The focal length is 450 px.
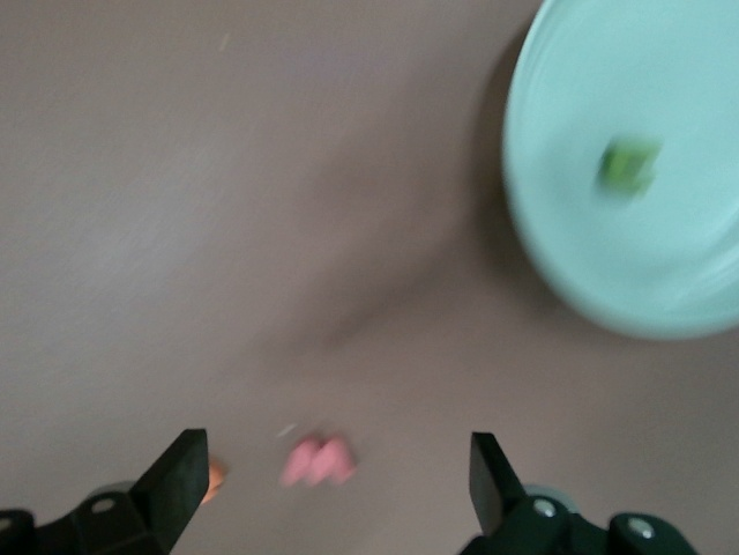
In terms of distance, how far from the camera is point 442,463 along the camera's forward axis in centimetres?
26.1

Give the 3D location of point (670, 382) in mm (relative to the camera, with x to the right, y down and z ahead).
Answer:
(177, 61, 263)

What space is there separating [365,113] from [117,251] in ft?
0.457

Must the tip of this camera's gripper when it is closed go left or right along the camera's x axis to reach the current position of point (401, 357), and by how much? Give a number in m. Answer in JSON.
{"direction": "right", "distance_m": 0.027}

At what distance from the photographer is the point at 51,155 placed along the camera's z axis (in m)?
0.207

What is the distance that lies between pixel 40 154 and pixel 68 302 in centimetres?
7.2

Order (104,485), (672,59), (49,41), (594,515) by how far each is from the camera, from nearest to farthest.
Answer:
1. (49,41)
2. (672,59)
3. (104,485)
4. (594,515)

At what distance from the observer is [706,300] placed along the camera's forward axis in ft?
0.779

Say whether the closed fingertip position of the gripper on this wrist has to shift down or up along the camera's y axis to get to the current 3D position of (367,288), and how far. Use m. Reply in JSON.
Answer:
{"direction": "up", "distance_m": 0.055}

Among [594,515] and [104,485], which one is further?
[594,515]

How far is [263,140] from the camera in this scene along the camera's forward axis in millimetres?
214

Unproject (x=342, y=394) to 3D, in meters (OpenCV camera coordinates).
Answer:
(-0.016, 0.064, 0.246)

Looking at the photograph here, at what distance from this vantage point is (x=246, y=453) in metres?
0.248

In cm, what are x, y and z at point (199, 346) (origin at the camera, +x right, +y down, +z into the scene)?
(-9.0, 3.5, 23.3)

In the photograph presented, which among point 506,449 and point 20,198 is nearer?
point 20,198

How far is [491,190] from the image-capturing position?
229mm

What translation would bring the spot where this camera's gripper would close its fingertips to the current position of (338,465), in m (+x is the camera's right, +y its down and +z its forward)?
(-0.008, 0.045, 0.088)

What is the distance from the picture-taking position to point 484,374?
25.1 centimetres

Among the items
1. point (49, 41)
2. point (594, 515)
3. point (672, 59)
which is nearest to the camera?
point (49, 41)

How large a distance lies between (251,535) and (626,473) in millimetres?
231

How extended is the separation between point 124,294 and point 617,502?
31.4 cm

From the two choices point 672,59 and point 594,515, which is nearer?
point 672,59

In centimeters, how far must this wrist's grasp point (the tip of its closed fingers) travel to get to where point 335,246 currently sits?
10.0

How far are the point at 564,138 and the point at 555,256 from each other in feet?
0.193

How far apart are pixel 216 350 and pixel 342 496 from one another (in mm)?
113

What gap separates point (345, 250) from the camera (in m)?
0.229

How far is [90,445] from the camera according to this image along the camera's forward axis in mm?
239
